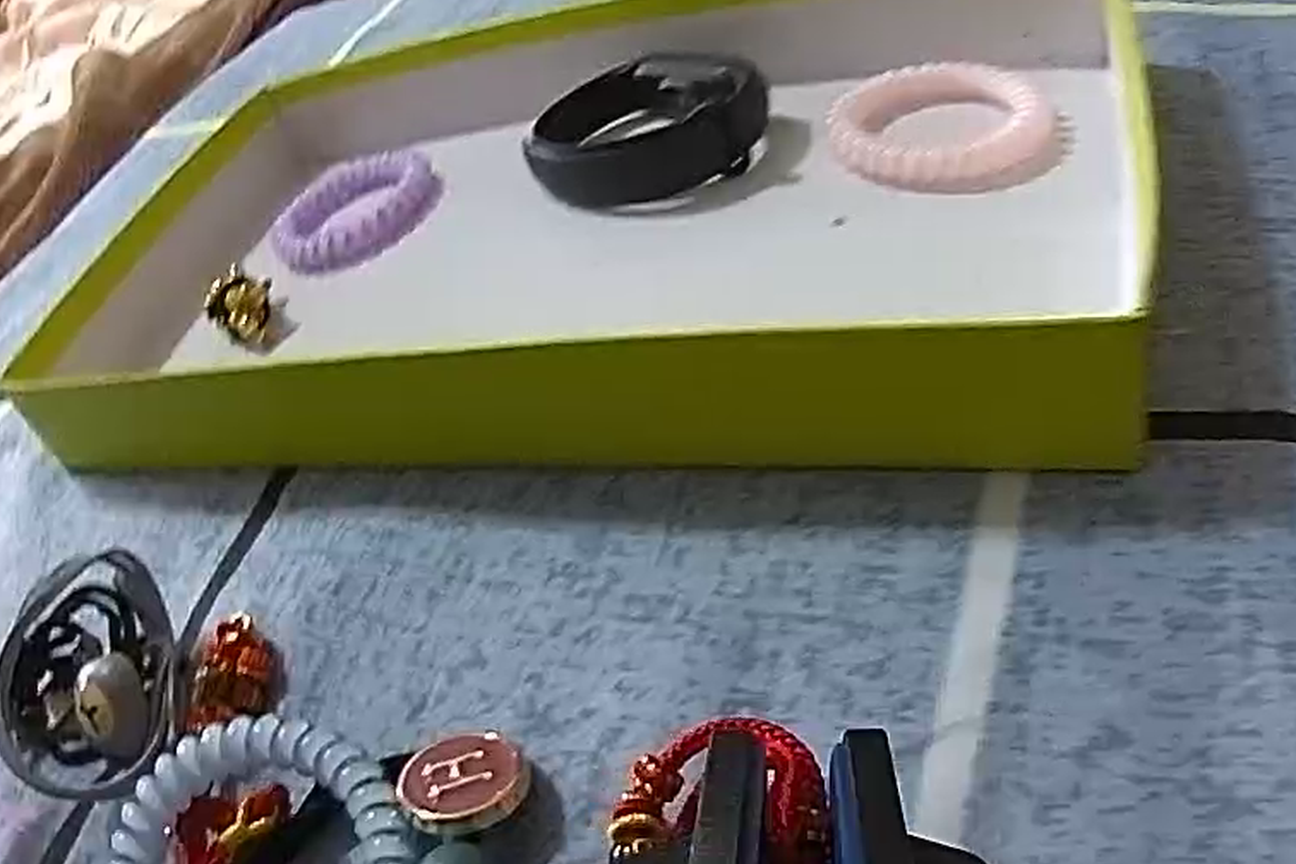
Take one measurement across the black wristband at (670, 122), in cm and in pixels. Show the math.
Real span ≈ 6.1 cm
Edge pixels: (533, 174), (765, 87)
Span in pixels = √((765 − 533)² + (174 − 87)²) = 248 px
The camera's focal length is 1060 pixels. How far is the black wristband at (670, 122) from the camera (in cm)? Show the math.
Distance from the camera = focal length × real span ÷ span in pixels = 1060 × 6.1 ÷ 248 = 26.1 cm
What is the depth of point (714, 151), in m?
0.24
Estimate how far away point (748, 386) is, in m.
0.17
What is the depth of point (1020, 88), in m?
0.24
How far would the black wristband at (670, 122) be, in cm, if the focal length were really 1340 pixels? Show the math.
Distance from the camera = focal length × real span ÷ span in pixels = 1340 × 6.1 ÷ 248 = 33.0 cm
